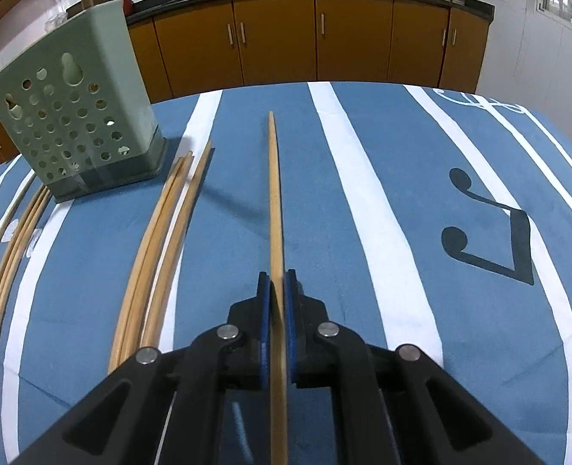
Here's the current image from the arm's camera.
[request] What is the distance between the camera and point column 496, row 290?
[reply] Approximately 11.9 centimetres.
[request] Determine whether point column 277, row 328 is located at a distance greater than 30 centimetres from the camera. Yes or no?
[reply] No.
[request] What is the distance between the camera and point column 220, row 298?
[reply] Approximately 13.0 centimetres.
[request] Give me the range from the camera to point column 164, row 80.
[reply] Approximately 106.2 centimetres.
